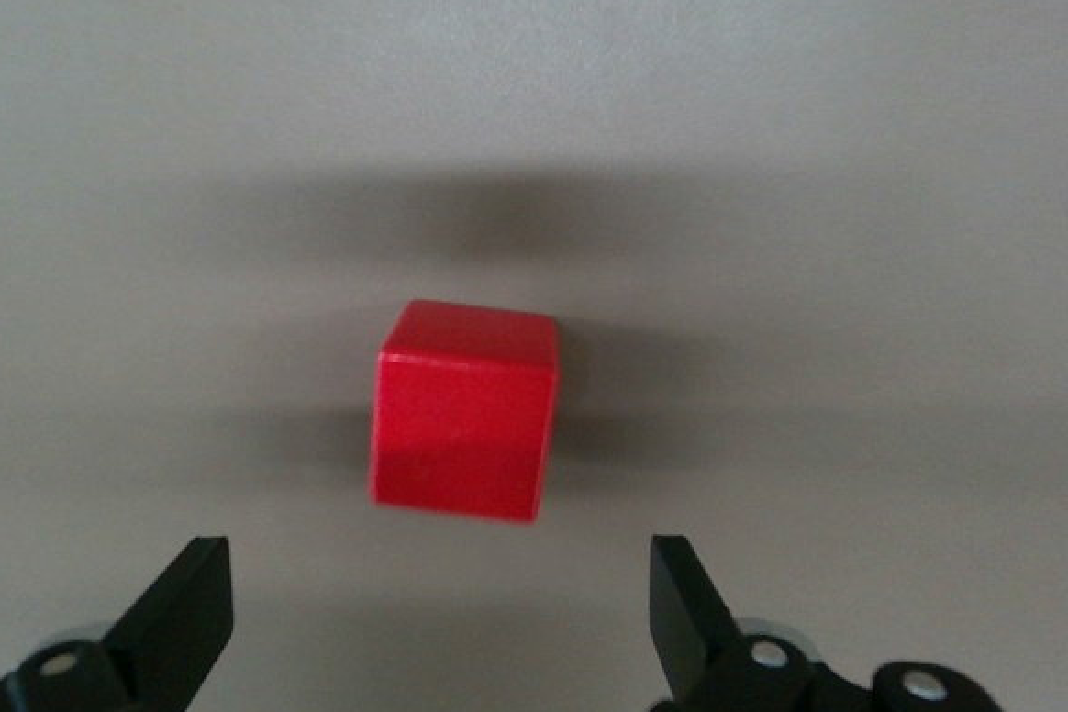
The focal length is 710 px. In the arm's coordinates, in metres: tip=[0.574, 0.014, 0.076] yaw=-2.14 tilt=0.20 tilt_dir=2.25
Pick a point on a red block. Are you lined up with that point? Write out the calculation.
Red block: at (467, 384)
Spot straight below the gripper: (458, 464)
Offset right in the image ≈ 0.002 m
Offset up in the image ≈ 0.024 m
Image right, in the arm's axes = (cos(yaw), sin(yaw)) = (cos(-2.14), sin(-2.14)) = (-0.539, -0.842)
Image up, in the arm's axes = (-sin(yaw), cos(yaw)) = (0.842, -0.539)
Move = offset right × image right + offset up × image up = 0.002 × (-0.539, -0.842) + 0.024 × (0.842, -0.539) = (0.019, -0.015) m
New position = tip + move = (0.574, 0.014) + (0.019, -0.015) = (0.593, -0.001) m
Length of the move = √(0.019² + (-0.015)²) = 0.024 m
Lined up (within 0.02 m)? 0.024 ≥ 0.02, so no
